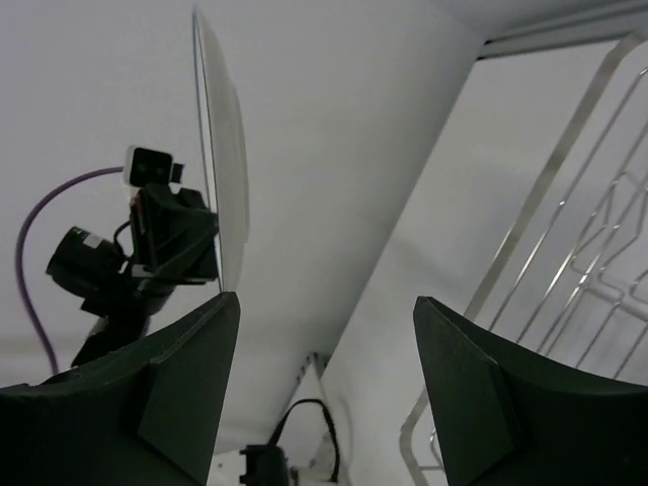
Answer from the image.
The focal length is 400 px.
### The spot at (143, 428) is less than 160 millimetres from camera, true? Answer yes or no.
Yes.

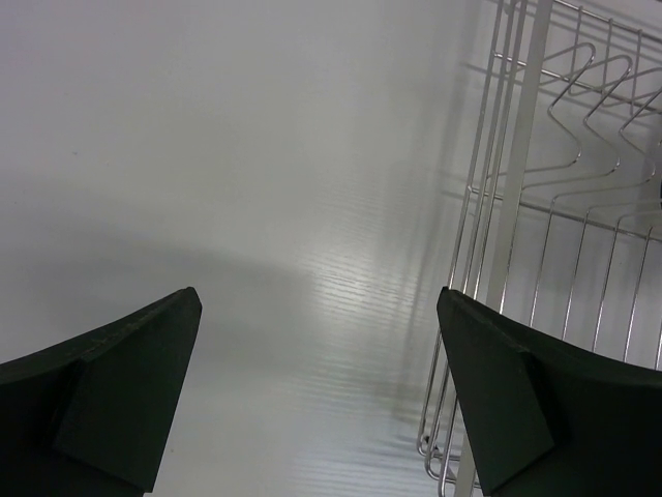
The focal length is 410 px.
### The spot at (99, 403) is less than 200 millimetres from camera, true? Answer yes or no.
Yes.

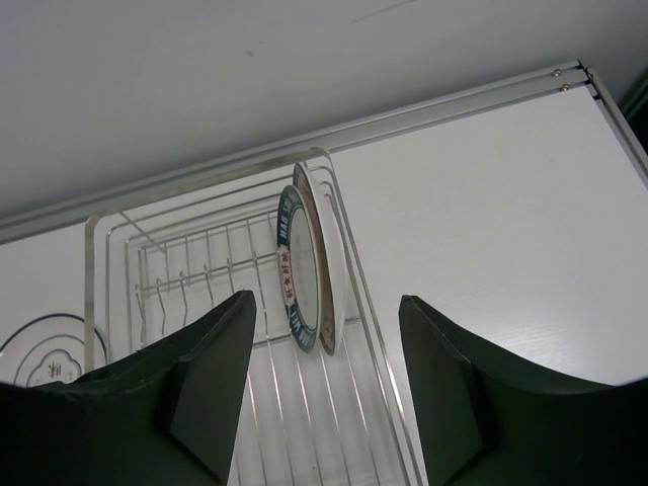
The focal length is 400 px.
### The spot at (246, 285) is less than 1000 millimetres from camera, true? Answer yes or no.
Yes.

